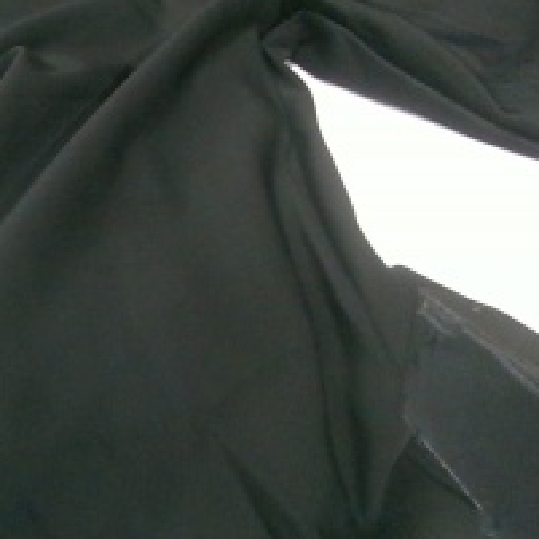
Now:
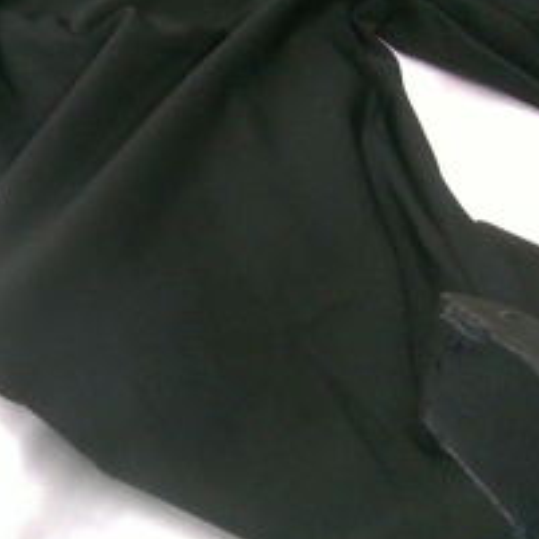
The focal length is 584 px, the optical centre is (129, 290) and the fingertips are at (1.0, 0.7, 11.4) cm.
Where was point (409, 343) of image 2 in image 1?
[326, 422]
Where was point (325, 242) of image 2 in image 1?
[234, 305]
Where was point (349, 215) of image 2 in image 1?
[260, 272]
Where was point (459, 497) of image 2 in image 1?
out of view
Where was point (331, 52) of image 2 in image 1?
[240, 85]
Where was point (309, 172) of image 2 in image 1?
[216, 226]
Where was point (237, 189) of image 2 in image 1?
[137, 252]
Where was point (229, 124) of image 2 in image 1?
[128, 178]
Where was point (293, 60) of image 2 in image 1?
[201, 96]
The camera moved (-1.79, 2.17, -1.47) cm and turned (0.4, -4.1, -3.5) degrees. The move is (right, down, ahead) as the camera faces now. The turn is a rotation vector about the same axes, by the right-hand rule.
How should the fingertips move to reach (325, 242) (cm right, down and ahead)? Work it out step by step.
Same point in image 1: (234, 305)
Lens distortion: small
With the camera's turn undone = (234, 305) rotated by (-0.4, 4.1, 3.5) degrees = (277, 317)
Disparity in y = 317 - 242 = 75 px
Pixels from centre = 317 - 290 = 27 px
Depth = (focal length * move down - pixels from centre * move ahead) / disparity = (584 * 2.17 - 27 * (-1.47)) / 75 = (1267.28 - (-39.69)) / 75 = 1306.97 / 75 = 17.4 cm
Right of the camera = (x - centre x) * depth / focal length = (325 - 129) * 17.4 / 584 = 5.8 cm
Down from the camera = (y - centre y) * depth / focal length = (242 - 290) * 17.4 / 584 = -1.4 cm
From the fingertips = (right, down, depth) - fingertips = (5.8, -1.4, 17.4) - (1.0, 0.7, 11.4) = (4.8, -2.1, 6.0) cm
If I closed now, would that point be between the fingertips? no
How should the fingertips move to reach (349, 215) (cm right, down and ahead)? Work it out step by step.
Same point in image 1: (260, 272)
Lens distortion: small
With the camera's turn undone = (260, 272) rotated by (-0.4, 4.1, 3.5) degrees = (305, 285)
Disparity in y = 285 - 215 = 70 px
Pixels from centre = 285 - 290 = -5 px
Depth = (focal length * move down - pixels from centre * move ahead) / disparity = (584 * 2.17 - (-5) * (-1.47)) / 70 = (1267.28 - 7.35) / 70 = 1259.93 / 70 = 18.0 cm
Right of the camera = (x - centre x) * depth / focal length = (349 - 129) * 18.0 / 584 = 6.8 cm
Down from the camera = (y - centre y) * depth / focal length = (215 - 290) * 18.0 / 584 = -2.3 cm
From the fingertips = (right, down, depth) - fingertips = (6.8, -2.3, 18.0) - (1.0, 0.7, 11.4) = (5.8, -3.0, 6.6) cm
If I closed now, would that point be between the fingertips? no
